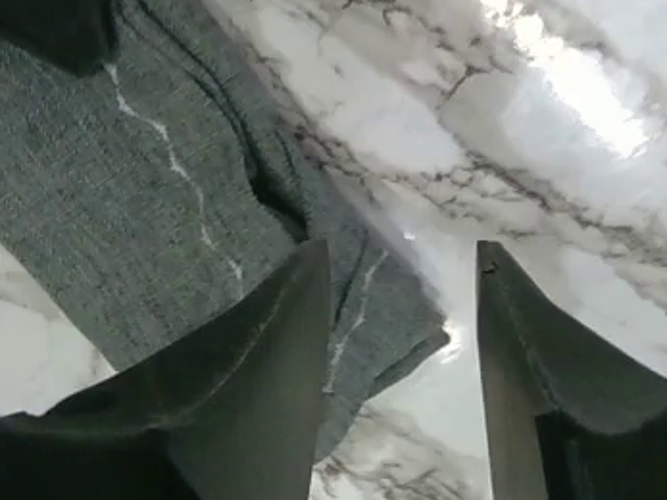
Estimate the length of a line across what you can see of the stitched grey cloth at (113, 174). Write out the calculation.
Real size ≈ 8.6 cm
Endpoints: (14, 254), (246, 70)
Apparent size = √((246 - 14)² + (254 - 70)²) = 296 px
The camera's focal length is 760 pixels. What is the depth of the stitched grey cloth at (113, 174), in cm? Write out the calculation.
Distance = focal length · real size / apparent size = 760 · 8.6 / 296 = 22.1 cm
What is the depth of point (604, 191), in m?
0.243
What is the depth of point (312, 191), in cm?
21.9
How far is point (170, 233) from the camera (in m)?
0.216
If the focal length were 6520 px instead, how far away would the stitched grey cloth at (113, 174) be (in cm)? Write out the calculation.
Distance = focal length · real size / apparent size = 6520 · 8.6 / 296 = 189.4 cm
